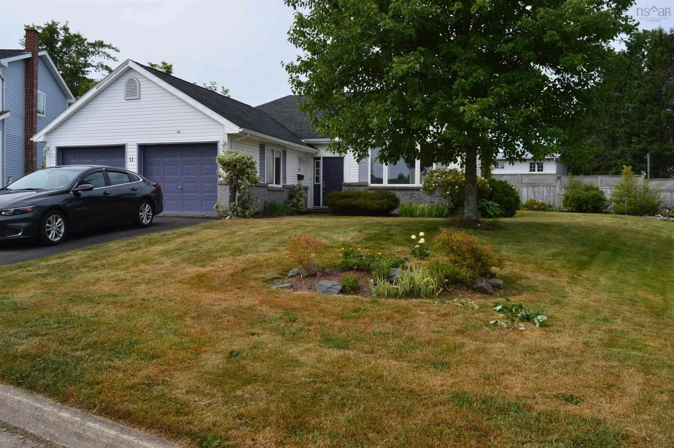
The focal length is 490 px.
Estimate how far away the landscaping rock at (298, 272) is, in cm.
747.3
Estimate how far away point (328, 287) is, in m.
6.60
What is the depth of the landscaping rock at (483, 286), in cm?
653.5
